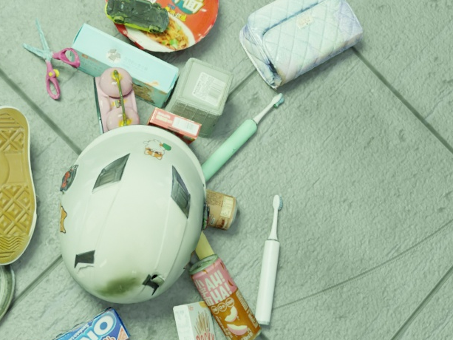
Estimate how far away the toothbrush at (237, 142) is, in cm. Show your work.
Opposite edges: (283, 93), (203, 174)
True size across the line of sight ≈ 19.5 cm
Apparent size = √((283 − 203)² + (174 − 93)²) = 114 px
Focal length ≈ 680 px
Distance = focal length × true size / apparent size = 680 × 19.5 / 114 = 116.3 cm
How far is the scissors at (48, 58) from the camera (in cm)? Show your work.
Opposite edges: (38, 20), (57, 100)
True size across the line of sight ≈ 13.3 cm
Apparent size = √((57 − 38)² + (100 − 20)²) = 82 px
Distance = focal length × true size / apparent size = 680 × 13.3 / 82 = 110.3 cm
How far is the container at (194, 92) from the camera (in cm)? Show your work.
Opposite edges: (228, 72), (202, 135)
True size across the line of sight ≈ 11.3 cm
Apparent size = √((228 − 202)² + (135 − 72)²) = 68 px
Distance = focal length × true size / apparent size = 680 × 11.3 / 68 = 113.0 cm
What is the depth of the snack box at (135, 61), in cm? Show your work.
Opposite edges: (72, 41), (173, 89)
True size across the line of sight ≈ 18.3 cm
Apparent size = √((173 − 72)² + (89 − 41)²) = 112 px
Distance = focal length × true size / apparent size = 680 × 18.3 / 112 = 111.1 cm
